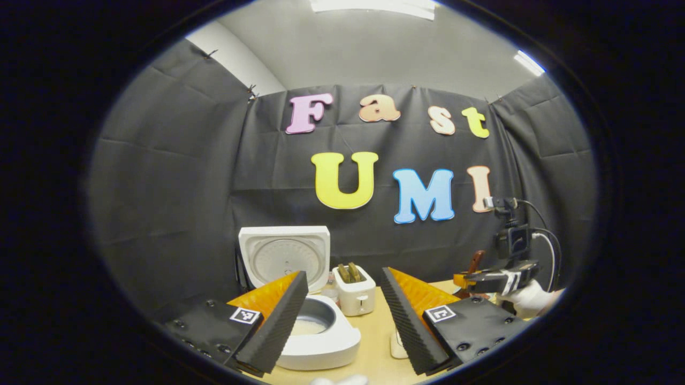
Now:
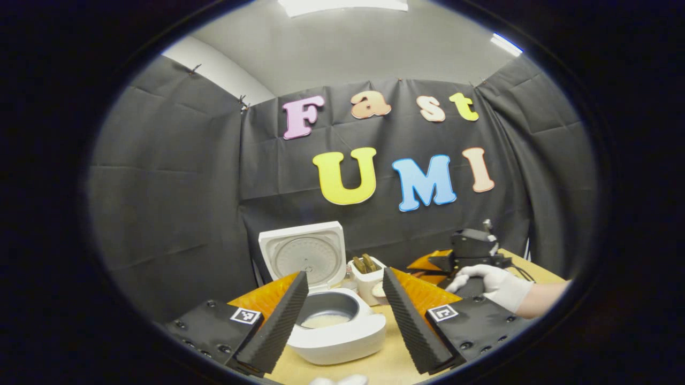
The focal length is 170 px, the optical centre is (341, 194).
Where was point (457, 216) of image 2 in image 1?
[452, 234]
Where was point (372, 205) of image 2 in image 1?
[366, 212]
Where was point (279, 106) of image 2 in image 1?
[287, 99]
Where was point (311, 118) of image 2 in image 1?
[317, 116]
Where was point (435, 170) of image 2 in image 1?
[436, 184]
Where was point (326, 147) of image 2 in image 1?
[327, 146]
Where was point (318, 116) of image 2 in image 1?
[324, 114]
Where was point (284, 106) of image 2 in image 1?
[292, 100]
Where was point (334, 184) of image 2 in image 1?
[330, 186]
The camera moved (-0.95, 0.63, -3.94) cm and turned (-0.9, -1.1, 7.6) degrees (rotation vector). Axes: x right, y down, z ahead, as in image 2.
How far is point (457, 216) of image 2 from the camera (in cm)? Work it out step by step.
In image 1: (452, 234)
Lens distortion: too large to triangulate
Depth by eye ≈ 83.6 cm
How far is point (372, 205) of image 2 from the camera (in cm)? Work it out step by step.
In image 1: (366, 212)
Lens distortion: small
With the camera's turn undone = (366, 212) rotated by (0.9, 1.1, -7.6) degrees = (371, 206)
Parallax in x = 371 − 372 = -1 px, too small to triangulate
Depth by eye ≈ 91.7 cm
